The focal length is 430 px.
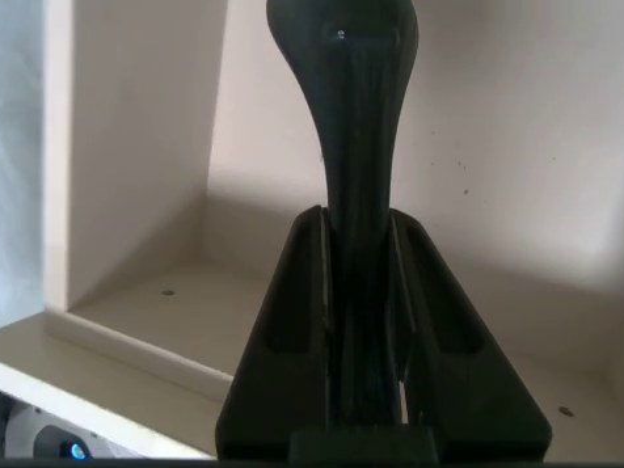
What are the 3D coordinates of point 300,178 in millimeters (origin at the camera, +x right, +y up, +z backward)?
(-9, 44, -344)

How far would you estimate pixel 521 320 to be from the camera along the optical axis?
330 millimetres

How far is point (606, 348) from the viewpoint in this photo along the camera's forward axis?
314 mm

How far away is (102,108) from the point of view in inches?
9.75

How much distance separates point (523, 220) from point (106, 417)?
0.295 metres

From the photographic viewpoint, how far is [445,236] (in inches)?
12.99

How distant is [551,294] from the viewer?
0.317m

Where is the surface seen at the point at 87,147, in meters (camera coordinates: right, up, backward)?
(-0.127, 0.049, -0.246)

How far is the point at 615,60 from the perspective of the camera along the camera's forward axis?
0.267m

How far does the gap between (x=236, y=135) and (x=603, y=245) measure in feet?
0.943

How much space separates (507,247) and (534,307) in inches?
2.07

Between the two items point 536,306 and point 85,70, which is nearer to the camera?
point 85,70

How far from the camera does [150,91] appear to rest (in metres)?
0.278

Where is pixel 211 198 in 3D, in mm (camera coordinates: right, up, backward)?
(-85, 30, -368)

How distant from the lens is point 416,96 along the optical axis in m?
0.312

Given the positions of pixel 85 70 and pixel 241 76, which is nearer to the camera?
pixel 85 70

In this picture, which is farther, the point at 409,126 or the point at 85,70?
the point at 409,126

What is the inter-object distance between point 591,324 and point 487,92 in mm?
189

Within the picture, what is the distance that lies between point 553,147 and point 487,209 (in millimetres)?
61

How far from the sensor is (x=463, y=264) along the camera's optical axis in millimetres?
330

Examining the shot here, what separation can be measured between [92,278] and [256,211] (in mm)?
135
